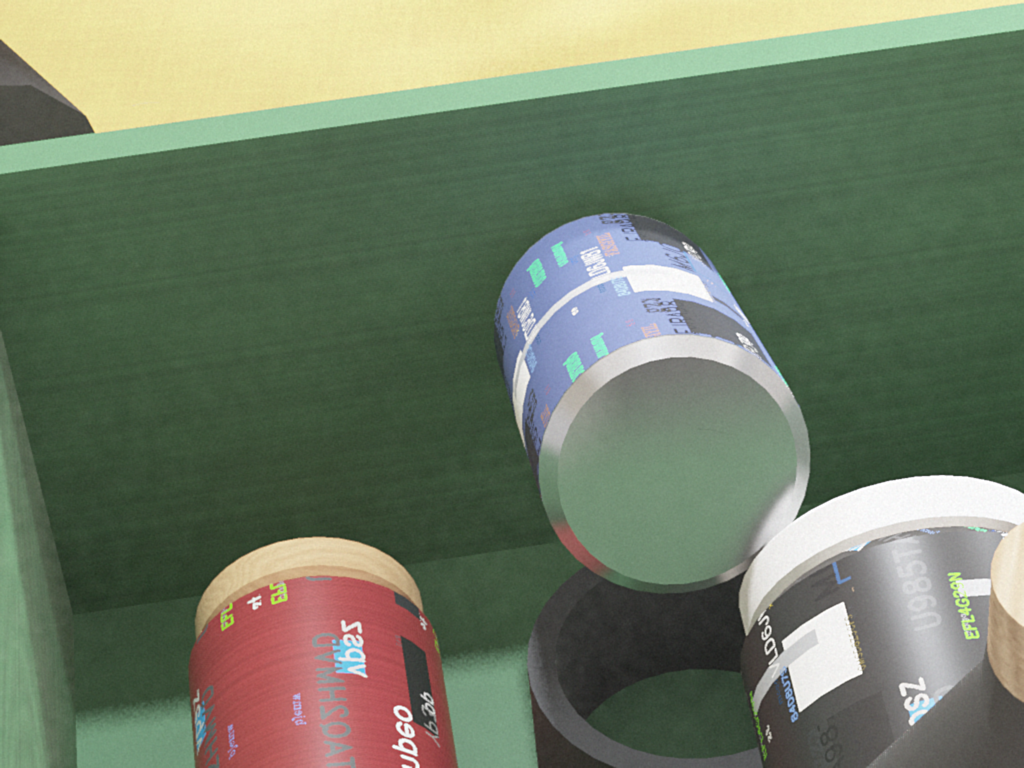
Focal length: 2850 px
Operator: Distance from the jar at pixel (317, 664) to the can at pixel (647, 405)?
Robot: 13.0 cm.
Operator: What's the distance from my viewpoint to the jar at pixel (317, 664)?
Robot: 75.0 cm.
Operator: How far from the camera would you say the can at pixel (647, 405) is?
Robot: 67.6 cm.
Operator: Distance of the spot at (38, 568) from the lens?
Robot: 80.0 cm.
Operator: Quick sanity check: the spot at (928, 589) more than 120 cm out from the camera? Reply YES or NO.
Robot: NO.
